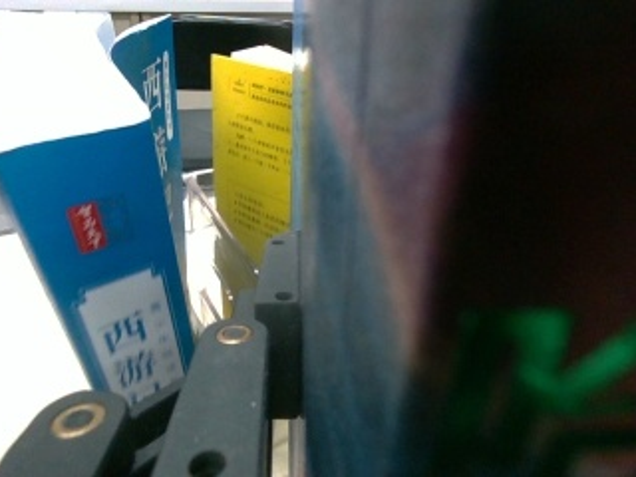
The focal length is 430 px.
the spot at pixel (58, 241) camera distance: 81 mm
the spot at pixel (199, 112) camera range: 1367 mm
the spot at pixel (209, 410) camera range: 63 mm
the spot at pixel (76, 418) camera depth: 62 mm
